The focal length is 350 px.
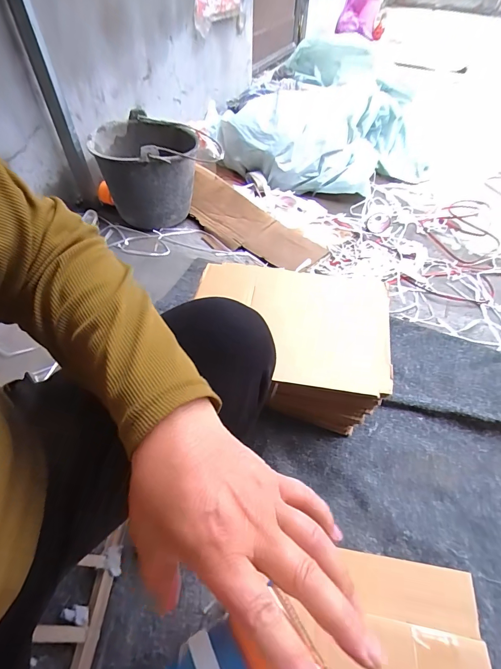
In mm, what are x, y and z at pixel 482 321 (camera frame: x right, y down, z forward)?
(682, -38, 1033)

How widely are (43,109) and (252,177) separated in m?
0.74

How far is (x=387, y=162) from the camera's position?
1741mm

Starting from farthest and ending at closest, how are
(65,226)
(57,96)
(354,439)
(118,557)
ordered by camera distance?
(57,96)
(354,439)
(118,557)
(65,226)

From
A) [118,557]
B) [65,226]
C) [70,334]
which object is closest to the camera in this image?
[70,334]

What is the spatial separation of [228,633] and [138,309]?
0.754 feet

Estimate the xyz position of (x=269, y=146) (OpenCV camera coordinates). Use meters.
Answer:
(0.071, -0.716, 1.366)

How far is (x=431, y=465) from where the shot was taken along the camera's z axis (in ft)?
2.35

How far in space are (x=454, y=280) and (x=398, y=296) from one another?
212 millimetres

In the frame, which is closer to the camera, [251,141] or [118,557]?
[118,557]

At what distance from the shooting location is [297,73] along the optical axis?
172.9 centimetres

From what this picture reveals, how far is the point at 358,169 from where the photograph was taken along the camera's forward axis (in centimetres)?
142.7

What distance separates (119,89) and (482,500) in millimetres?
1722

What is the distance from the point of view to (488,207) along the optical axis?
1362 millimetres

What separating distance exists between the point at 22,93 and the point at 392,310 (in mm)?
1317

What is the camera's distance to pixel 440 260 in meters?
1.20

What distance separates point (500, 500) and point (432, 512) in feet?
0.48

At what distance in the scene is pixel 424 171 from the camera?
156.5 cm

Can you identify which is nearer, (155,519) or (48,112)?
(155,519)

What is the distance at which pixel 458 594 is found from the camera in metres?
0.55

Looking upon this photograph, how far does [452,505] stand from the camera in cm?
67.0

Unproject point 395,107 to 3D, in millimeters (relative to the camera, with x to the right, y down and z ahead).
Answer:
(630, -985, 1557)

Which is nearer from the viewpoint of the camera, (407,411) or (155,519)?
(155,519)
